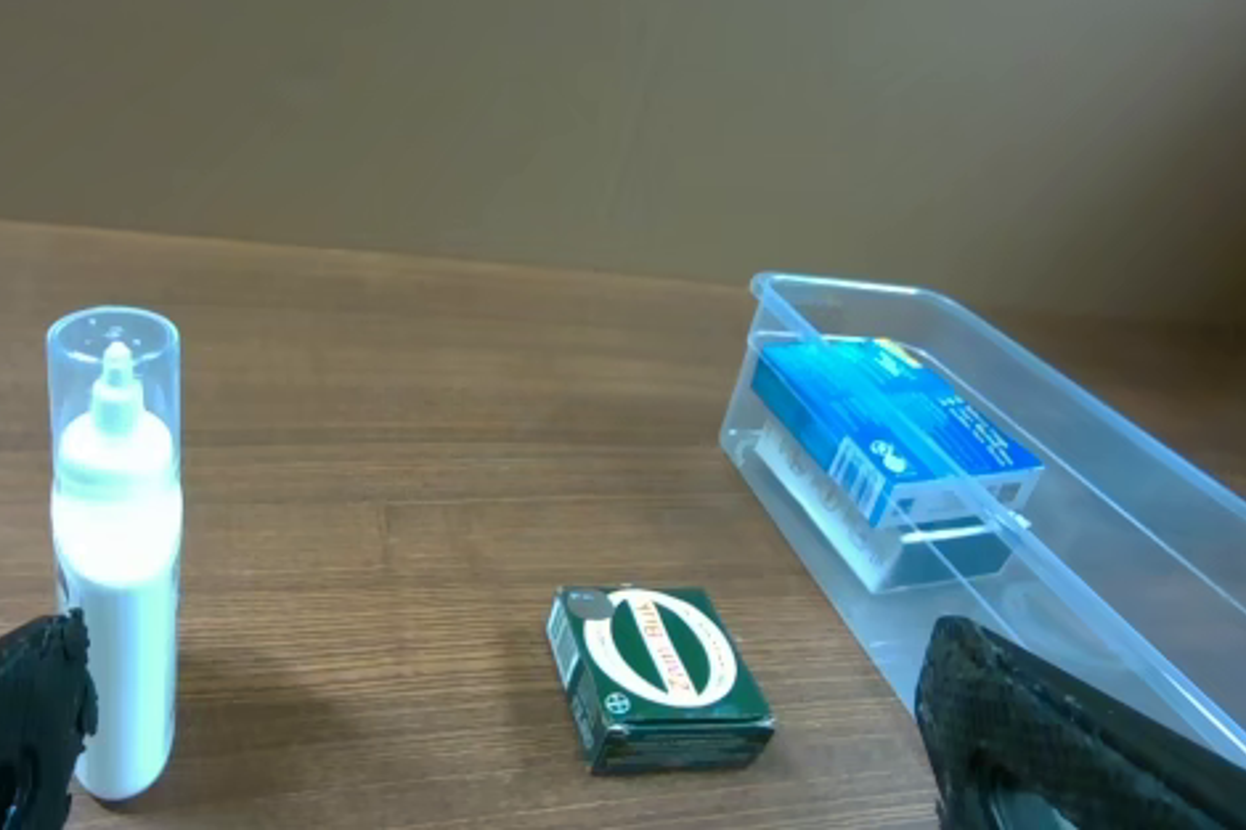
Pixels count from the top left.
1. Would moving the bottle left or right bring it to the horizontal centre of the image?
Right
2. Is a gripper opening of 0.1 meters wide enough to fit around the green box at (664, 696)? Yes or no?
Yes
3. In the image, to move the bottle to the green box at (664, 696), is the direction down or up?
Down
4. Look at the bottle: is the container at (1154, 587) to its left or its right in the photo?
Right
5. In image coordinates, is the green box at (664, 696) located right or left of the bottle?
Right
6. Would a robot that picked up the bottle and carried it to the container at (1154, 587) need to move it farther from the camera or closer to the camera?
Farther
